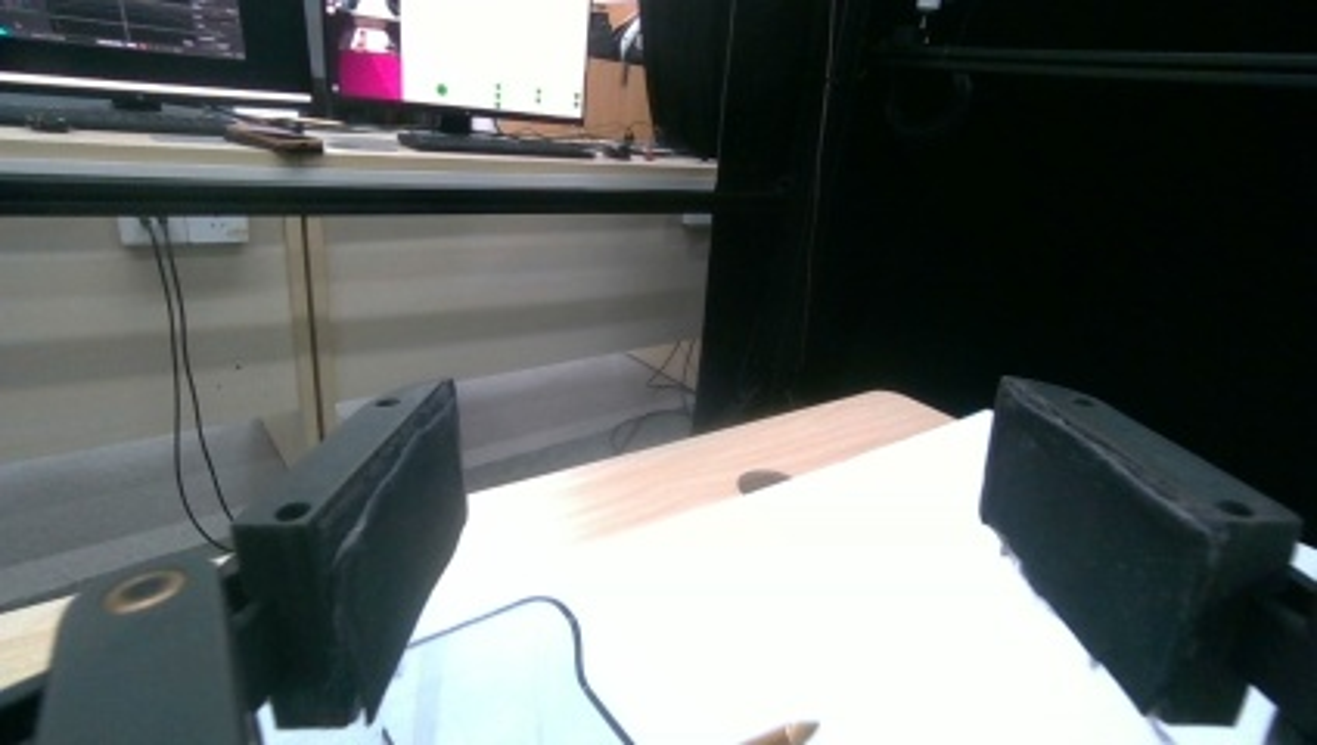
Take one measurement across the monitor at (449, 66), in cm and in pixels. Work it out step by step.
Actual size ≈ 60.4 cm
Edges: (327, 66), (585, 66)
Apparent size = 585 - 327 = 258 px
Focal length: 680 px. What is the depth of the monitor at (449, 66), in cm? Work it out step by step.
Distance = focal length × actual size / apparent size = 680 × 60.4 / 258 = 159.2 cm
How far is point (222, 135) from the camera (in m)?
1.229
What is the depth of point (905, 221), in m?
1.436
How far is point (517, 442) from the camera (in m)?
1.928
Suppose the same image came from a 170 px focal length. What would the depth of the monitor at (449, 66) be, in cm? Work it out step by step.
Distance = focal length × actual size / apparent size = 170 × 60.4 / 258 = 39.8 cm
